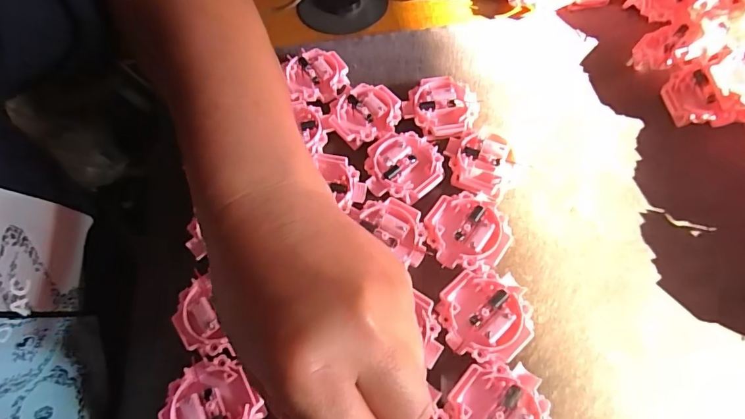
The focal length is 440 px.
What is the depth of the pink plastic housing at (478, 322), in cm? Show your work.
Opposite edges: (436, 312), (531, 312)
True size ≈ 5.6 cm
Size in pixels = 531 − 436 = 95 px
Distance from the camera = focal length × true size / size in pixels = 440 × 5.6 / 95 = 25.9 cm
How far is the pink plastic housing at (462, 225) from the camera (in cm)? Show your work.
Opposite edges: (425, 230), (511, 230)
True size ≈ 5.5 cm
Size in pixels = 511 − 425 = 86 px
Distance from the camera = focal length × true size / size in pixels = 440 × 5.5 / 86 = 28.1 cm
